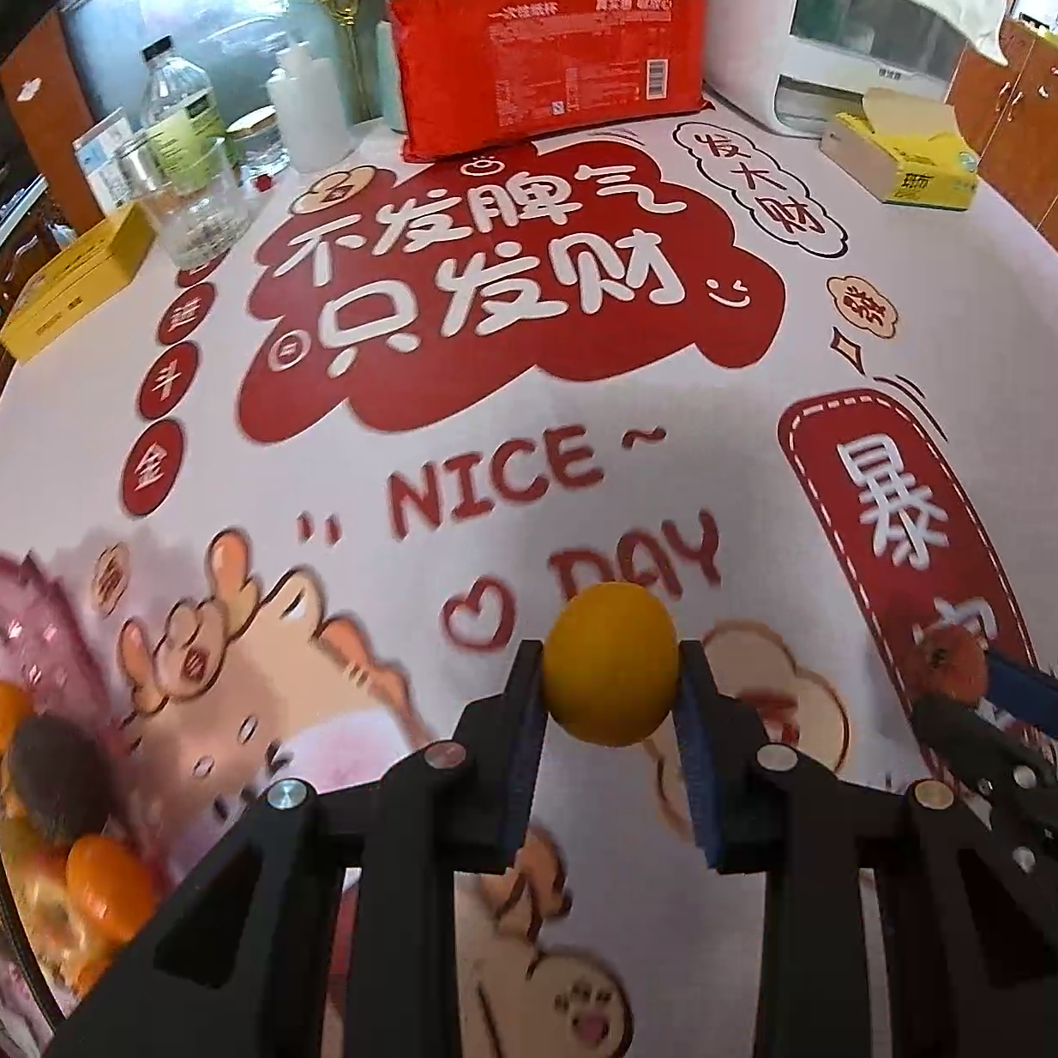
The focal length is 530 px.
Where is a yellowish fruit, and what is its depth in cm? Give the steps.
Pixel: (611, 657)
Opposite edges: (542, 664), (678, 664)
Size in pixels = 678 - 542 = 136 px
Real size: about 2.8 cm
Distance = focal length * real size / size in pixels = 530 * 2.8 / 136 = 10.9 cm
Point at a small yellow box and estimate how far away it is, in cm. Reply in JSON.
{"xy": [906, 150], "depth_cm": 31.1}
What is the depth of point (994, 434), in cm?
24.9
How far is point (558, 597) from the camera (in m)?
0.200
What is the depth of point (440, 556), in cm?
20.5
